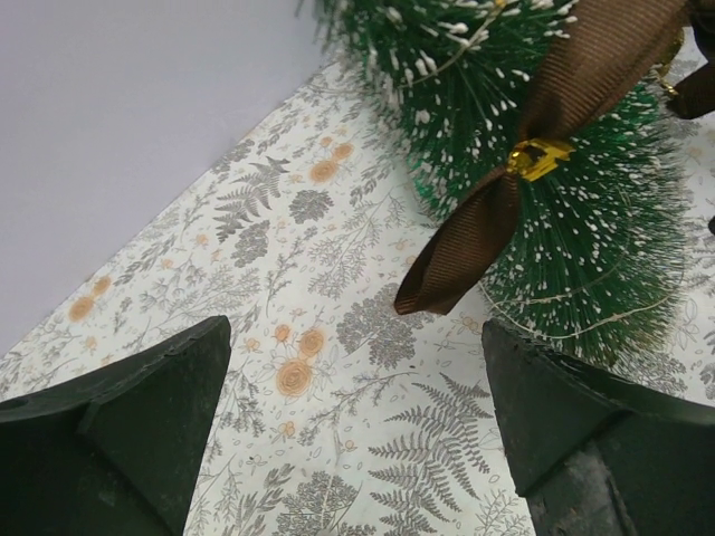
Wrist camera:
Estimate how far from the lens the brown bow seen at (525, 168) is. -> about 108 mm
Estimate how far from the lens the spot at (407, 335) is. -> about 442 mm
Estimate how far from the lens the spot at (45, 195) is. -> about 537 mm
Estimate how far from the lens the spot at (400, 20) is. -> about 77 mm
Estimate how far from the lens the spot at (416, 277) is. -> about 127 mm
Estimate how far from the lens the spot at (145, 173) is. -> about 613 mm
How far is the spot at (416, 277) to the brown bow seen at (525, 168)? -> about 42 mm
